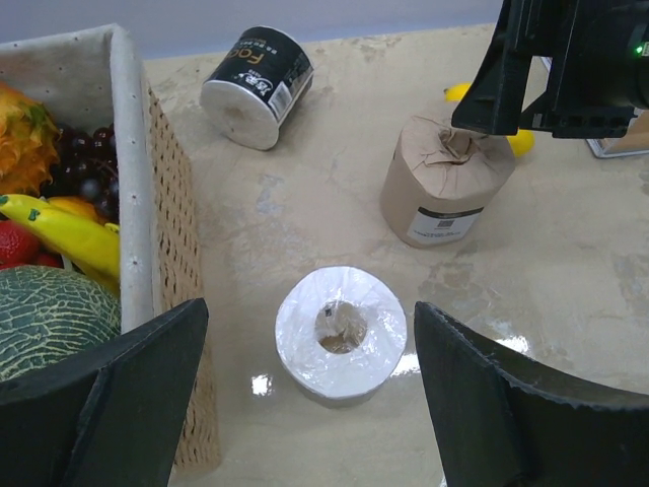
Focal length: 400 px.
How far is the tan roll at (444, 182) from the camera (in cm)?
36.9
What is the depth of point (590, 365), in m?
0.38
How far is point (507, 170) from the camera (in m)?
0.35
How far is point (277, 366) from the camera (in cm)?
38.3
